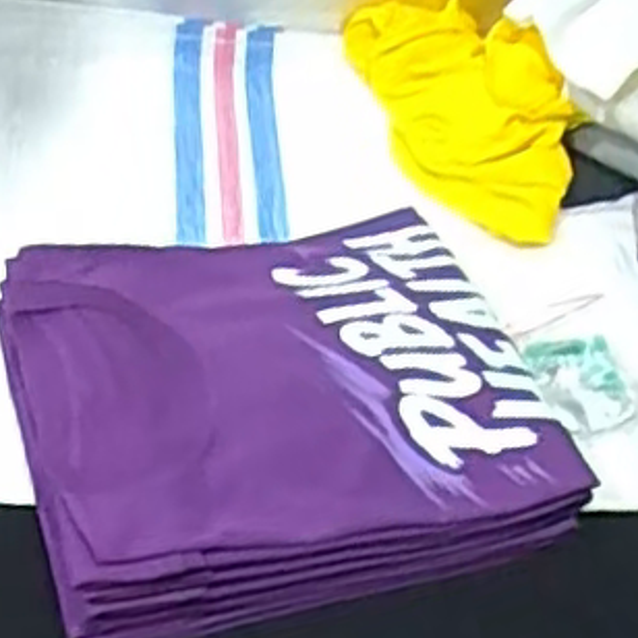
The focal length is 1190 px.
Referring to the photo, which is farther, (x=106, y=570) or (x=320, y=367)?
(x=320, y=367)

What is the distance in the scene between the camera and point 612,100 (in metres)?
0.97

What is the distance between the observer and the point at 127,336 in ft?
2.47

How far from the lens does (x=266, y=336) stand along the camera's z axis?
800 mm

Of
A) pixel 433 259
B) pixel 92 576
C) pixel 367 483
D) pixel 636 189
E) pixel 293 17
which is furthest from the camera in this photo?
pixel 293 17

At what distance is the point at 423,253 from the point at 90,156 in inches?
15.59

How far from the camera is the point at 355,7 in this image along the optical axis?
1.12 metres

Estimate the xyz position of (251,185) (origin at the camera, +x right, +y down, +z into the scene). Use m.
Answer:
(-0.060, -0.119, 1.061)

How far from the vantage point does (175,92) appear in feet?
3.74

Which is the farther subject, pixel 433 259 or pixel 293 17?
pixel 293 17

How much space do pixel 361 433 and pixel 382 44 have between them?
1.647ft

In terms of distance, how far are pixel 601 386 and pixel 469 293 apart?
0.13 meters

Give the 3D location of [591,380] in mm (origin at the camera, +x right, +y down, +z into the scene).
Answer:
(196, 44, 872)

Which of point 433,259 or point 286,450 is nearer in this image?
point 286,450

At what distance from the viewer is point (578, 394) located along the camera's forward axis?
87.0 centimetres

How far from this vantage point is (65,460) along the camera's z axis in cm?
68.5

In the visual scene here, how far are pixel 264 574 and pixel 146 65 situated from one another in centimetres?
59.1

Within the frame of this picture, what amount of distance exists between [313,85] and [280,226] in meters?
0.15

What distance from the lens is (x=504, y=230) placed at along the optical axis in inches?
39.47

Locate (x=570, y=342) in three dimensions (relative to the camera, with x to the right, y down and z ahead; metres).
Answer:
(0.184, 0.018, 0.889)

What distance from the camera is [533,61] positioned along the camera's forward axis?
1004mm

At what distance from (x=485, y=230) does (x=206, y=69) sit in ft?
1.02

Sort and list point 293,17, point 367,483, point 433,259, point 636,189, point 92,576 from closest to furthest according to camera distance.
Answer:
point 92,576
point 367,483
point 433,259
point 636,189
point 293,17
